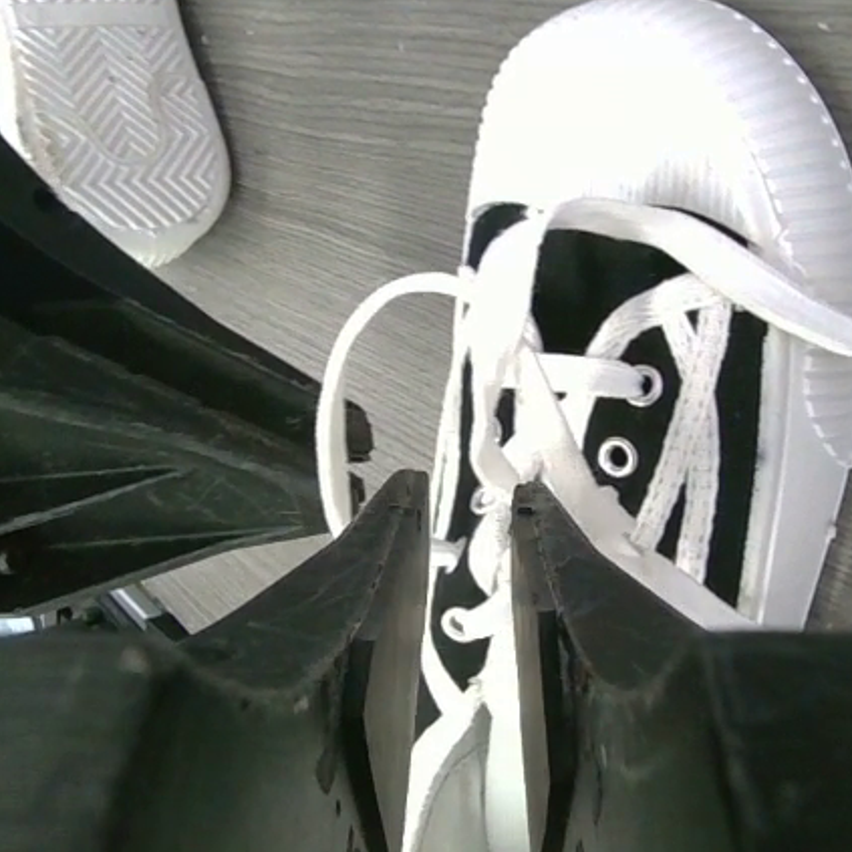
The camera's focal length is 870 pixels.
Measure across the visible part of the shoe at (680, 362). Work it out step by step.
Real size ≈ 12.9 cm
Edges: (488, 97), (823, 558)
Apparent size = √((823 − 488)² + (558 − 97)²) = 570 px
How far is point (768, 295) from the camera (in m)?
0.163
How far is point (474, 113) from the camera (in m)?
0.262
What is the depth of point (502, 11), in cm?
24.9
